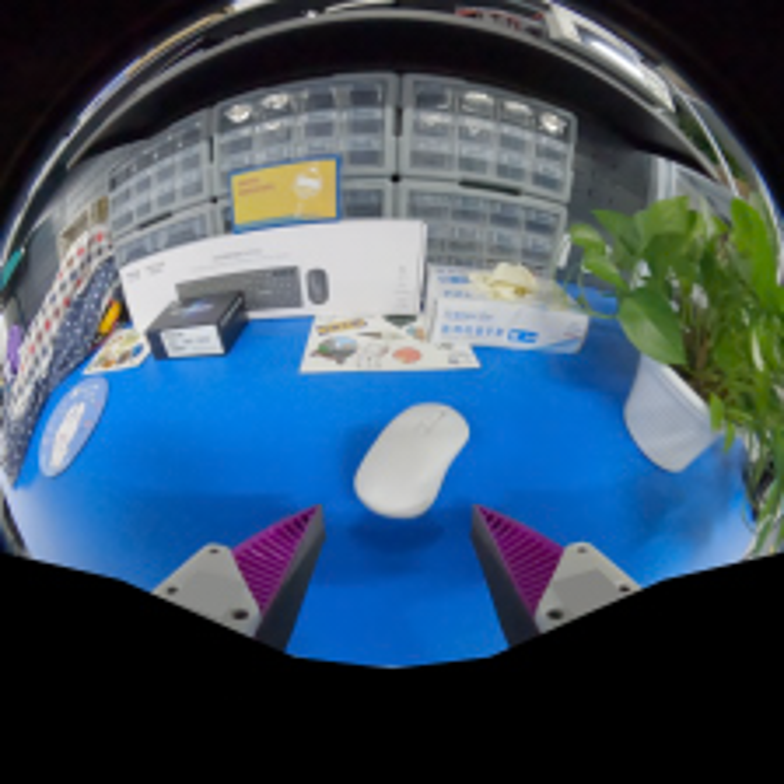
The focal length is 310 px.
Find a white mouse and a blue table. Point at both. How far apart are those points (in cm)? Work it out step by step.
White mouse: at (411, 456), depth ~ 22.6 cm
Blue table: at (211, 491), depth ~ 22.0 cm
Difference across the image ~ 17.4 cm
Depth difference = 22.6 - 22.0 = 0.6 cm
Total distance = sqrt(difference across the image**2 + depth difference**2) = sqrt(17.4**2 + 0.6**2) = 17.4 cm
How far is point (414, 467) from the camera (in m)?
0.221
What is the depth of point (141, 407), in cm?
28.6
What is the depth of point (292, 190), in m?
0.307
